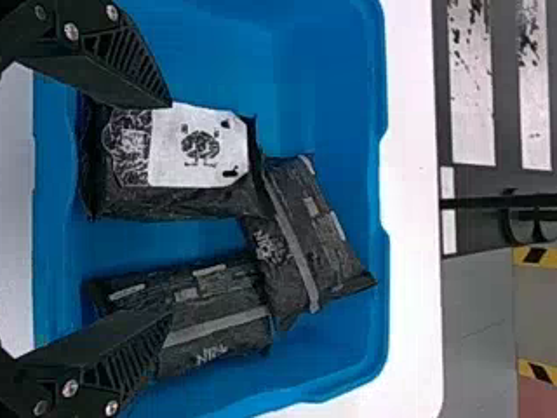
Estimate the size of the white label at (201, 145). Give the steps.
True size ≈ 6.3 cm
Endpoints: (150, 145), (246, 145)
Size in the image = 246 - 150 = 96 px
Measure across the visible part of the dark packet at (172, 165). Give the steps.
True size ≈ 7.7 cm
Endpoints: (168, 219), (178, 103)
Size in the image = √((178 - 168)² + (219 - 103)²) = 116 px
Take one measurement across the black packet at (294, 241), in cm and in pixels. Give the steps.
True size ≈ 10.4 cm
Endpoints: (265, 182), (325, 302)
Size in the image = √((325 - 265)² + (302 - 182)²) = 134 px
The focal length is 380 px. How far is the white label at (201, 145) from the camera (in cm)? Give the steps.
Depth = focal length × true size / size in the image = 380 × 6.3 / 96 = 24.9 cm
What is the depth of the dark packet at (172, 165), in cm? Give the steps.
Depth = focal length × true size / size in the image = 380 × 7.7 / 116 = 25.2 cm
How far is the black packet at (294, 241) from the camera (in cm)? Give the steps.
Depth = focal length × true size / size in the image = 380 × 10.4 / 134 = 29.5 cm
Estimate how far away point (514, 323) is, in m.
2.087
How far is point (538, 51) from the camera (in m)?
2.380
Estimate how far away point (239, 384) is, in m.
0.258
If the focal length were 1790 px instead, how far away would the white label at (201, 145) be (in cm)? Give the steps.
Depth = focal length × true size / size in the image = 1790 × 6.3 / 96 = 117.5 cm
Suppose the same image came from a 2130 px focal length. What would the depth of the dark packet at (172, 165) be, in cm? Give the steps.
Depth = focal length × true size / size in the image = 2130 × 7.7 / 116 = 141.4 cm
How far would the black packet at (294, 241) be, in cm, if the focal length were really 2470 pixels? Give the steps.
Depth = focal length × true size / size in the image = 2470 × 10.4 / 134 = 191.7 cm
